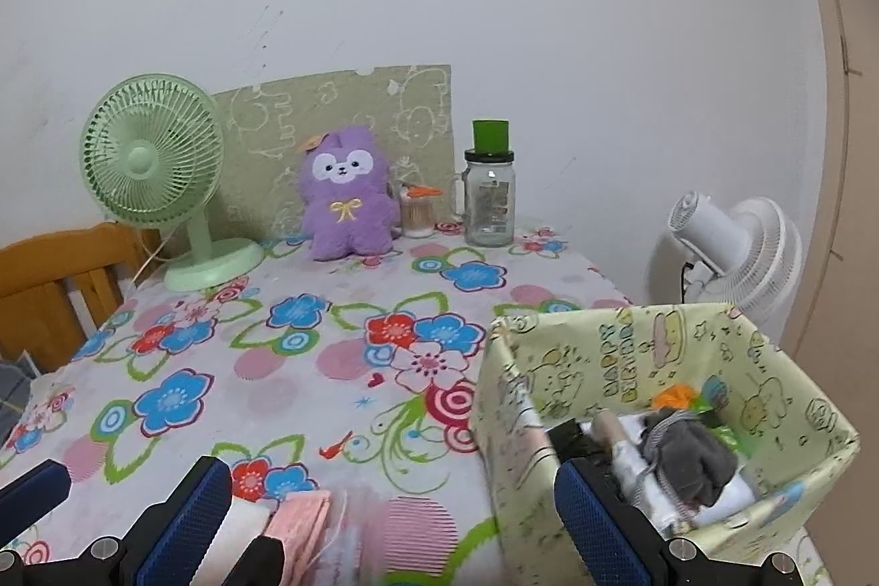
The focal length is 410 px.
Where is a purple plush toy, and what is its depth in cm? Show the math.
Pixel: (345, 197)
Endpoints: (301, 198), (389, 187)
Size in pixels = sqrt((389 - 301)**2 + (198 - 187)**2) = 89 px
Physical size ~ 13.3 cm
Distance = focal length * physical size / size in pixels = 410 * 13.3 / 89 = 61.3 cm
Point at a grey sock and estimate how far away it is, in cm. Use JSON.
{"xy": [685, 457], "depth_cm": 15.7}
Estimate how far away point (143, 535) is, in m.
0.071
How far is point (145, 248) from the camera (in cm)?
65.0
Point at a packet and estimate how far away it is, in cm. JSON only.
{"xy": [348, 546], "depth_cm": 20.1}
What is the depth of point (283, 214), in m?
0.688
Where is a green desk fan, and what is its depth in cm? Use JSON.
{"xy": [155, 176], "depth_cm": 42.1}
